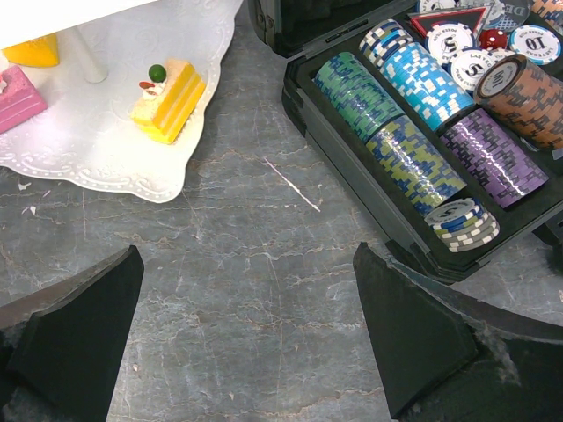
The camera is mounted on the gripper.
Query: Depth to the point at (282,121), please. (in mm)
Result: 351
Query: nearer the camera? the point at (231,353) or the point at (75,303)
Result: point at (75,303)
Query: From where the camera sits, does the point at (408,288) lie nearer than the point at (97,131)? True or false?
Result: True
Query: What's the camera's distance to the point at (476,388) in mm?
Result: 73
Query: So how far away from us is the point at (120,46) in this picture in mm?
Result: 365
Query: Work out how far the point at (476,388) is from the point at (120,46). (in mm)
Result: 403
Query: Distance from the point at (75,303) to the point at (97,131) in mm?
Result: 282
